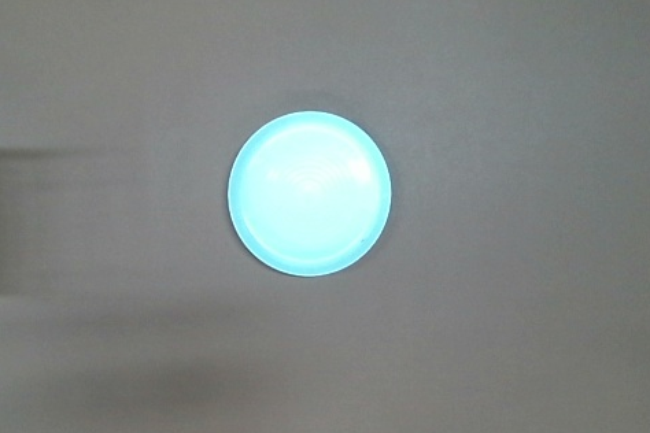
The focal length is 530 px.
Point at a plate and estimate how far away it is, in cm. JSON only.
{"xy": [310, 193], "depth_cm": 61.6}
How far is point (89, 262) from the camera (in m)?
0.626
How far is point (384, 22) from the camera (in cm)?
59.2
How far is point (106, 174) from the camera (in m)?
0.613
